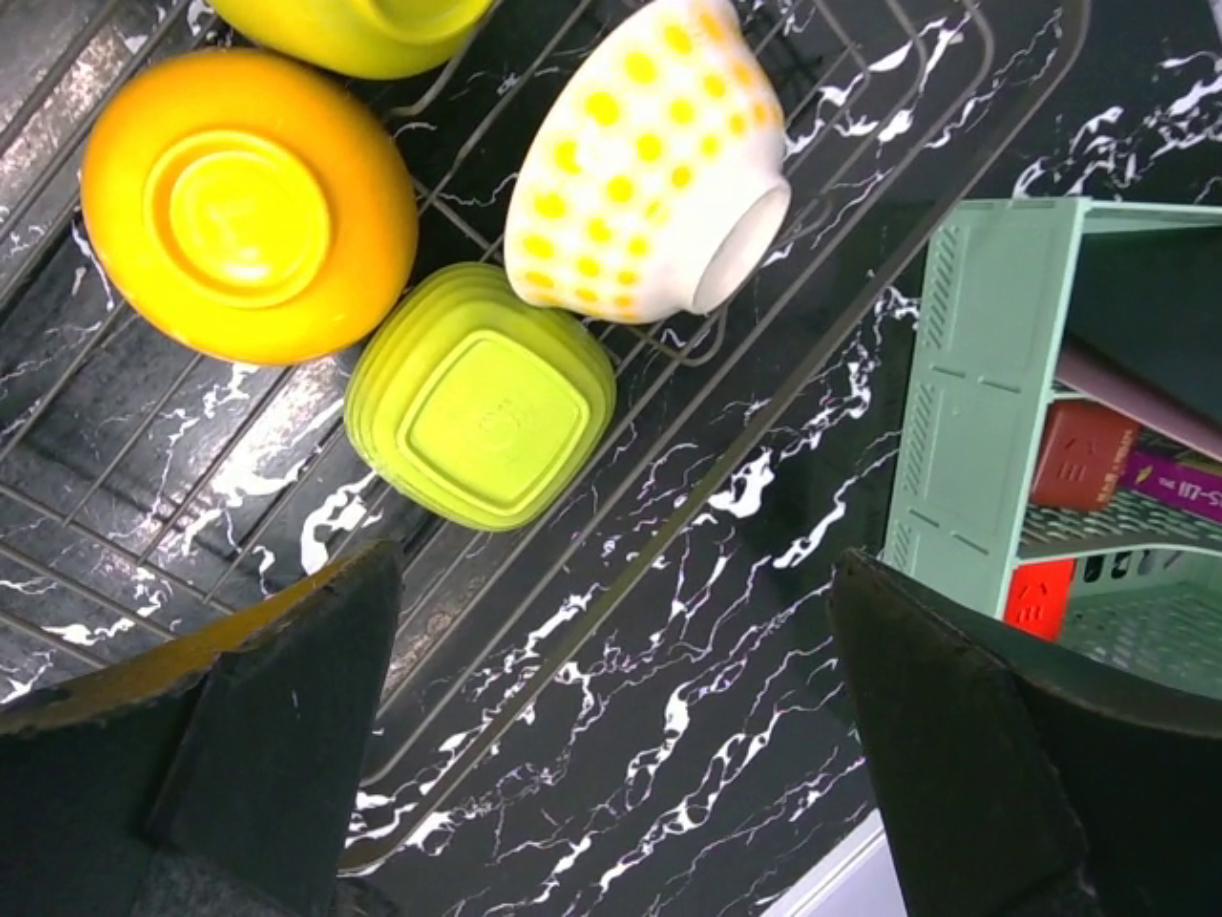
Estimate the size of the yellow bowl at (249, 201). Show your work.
Real size ≈ 9.9 cm
Opposite edges: (156, 323), (341, 92)
Size in the image = √((341 - 156)² + (323 - 92)²) = 296 px
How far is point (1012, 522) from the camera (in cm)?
34.4
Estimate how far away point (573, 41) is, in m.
0.31
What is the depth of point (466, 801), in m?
0.41
